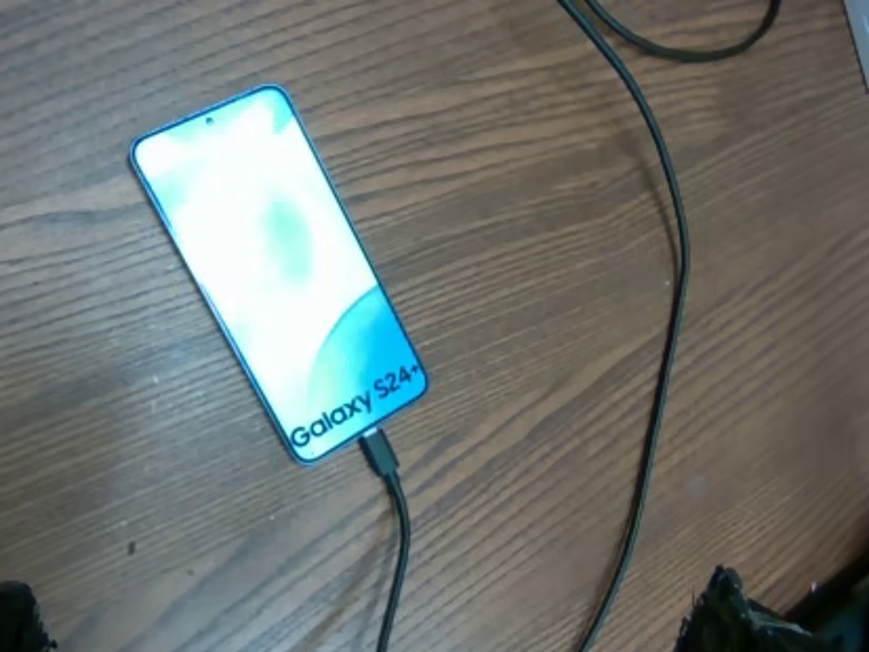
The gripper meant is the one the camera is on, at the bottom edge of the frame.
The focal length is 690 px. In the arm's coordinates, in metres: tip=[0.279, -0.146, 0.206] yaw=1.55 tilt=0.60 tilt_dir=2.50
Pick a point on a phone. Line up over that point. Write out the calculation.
Phone: at (228, 167)
Spot straight below the gripper: (190, 464)
Gap right in the image ≈ 0.012 m
Gap up in the image ≈ 0.128 m
Image right, in the arm's axes = (cos(yaw), sin(yaw)) = (cos(1.55), sin(1.55)) = (0.021, 1.000)
Image up, in the arm's axes = (-sin(yaw), cos(yaw)) = (-1.000, 0.021)
Move = gap right · image right + gap up · image up = 0.012 · (0.021, 1.000) + 0.128 · (-1.000, 0.021) = (-0.128, 0.015) m
Goal = tip + move = (0.279, -0.146) + (-0.128, 0.015) = (0.151, -0.131) m
Distance to move = √((-0.128)² + 0.015²) = 0.129 m
Lined up before the move (within 0.02 m)? 0.129 ≥ 0.02, so no
